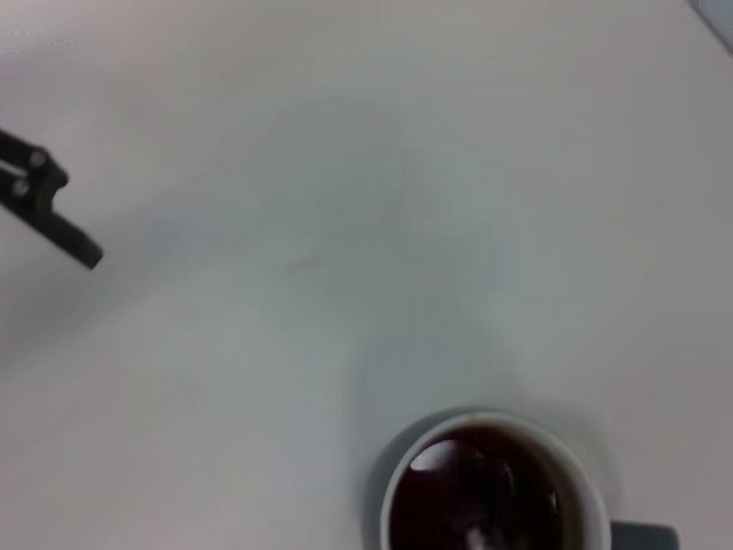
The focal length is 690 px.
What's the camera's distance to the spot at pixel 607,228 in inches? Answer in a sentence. Looking through the camera, the spot at pixel 607,228 is about 14.5 inches away.
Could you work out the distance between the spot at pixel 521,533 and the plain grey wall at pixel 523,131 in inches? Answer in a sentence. I can't see the plain grey wall here.
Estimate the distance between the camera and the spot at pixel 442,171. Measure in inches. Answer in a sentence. In this image, the depth of the spot at pixel 442,171 is roughly 14.9 inches.
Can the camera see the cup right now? Yes
